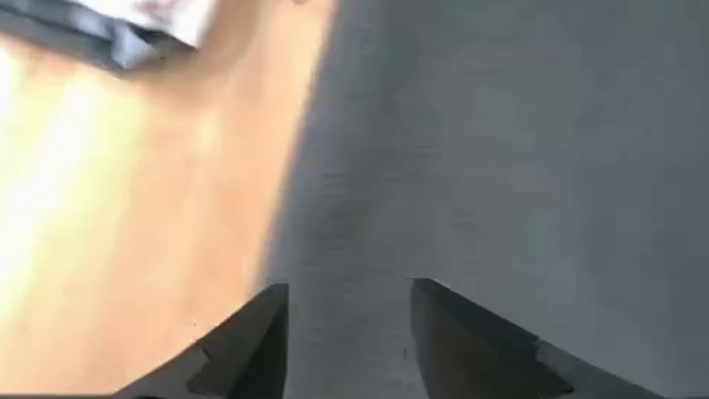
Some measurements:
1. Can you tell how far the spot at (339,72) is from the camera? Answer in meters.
It's roughly 0.278 meters from the lens.
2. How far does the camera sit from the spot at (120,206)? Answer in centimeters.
Close to 22.8 centimeters.
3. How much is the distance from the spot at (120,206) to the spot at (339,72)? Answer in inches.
It's about 5.6 inches.
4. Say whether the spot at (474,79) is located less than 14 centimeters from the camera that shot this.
Nope
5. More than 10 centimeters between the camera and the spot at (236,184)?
Yep
